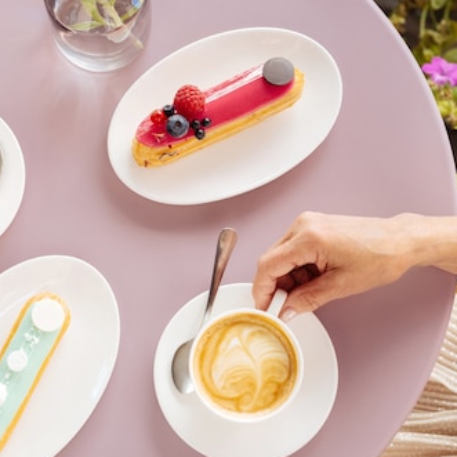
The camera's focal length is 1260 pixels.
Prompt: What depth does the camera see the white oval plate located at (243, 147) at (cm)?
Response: Its depth is about 106.9 cm.

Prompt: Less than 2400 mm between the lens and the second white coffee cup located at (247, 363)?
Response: yep

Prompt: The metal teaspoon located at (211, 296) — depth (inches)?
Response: About 40.9 in.

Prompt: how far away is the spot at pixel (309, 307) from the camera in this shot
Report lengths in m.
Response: The camera is 1.030 m from the spot at pixel (309, 307).

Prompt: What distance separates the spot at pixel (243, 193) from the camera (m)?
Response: Around 1.068 m.

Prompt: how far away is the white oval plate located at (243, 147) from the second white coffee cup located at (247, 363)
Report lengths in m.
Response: About 0.189 m apart.

